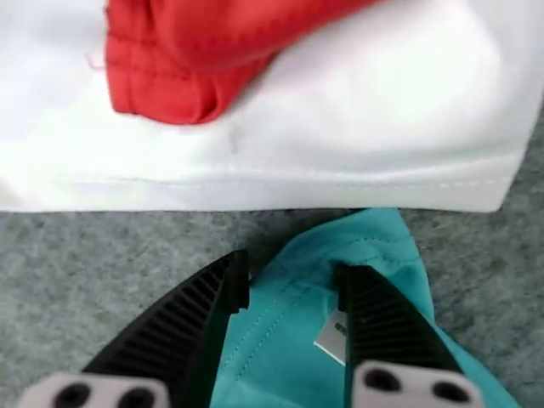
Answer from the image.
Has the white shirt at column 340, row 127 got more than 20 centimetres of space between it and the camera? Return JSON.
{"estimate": false}
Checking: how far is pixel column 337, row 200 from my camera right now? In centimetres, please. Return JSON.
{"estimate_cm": 10}
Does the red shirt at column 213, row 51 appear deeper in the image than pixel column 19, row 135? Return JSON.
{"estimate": false}
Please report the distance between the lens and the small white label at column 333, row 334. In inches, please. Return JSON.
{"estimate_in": 5}
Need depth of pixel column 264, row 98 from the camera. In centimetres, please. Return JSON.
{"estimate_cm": 8}
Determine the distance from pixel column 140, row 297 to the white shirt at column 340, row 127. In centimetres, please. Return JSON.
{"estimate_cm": 9}
